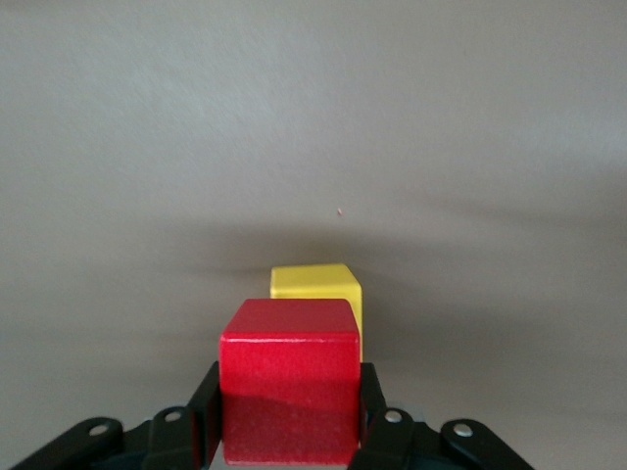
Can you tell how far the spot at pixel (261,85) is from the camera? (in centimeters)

Around 23.0 cm

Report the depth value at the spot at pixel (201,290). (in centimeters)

Around 24.9 cm

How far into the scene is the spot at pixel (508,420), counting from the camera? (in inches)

Around 11.5 in

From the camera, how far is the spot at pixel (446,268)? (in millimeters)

Around 264 mm

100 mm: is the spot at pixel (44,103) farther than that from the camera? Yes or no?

Yes

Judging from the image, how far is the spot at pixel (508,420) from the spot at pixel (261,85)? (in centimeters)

Around 30.3 cm

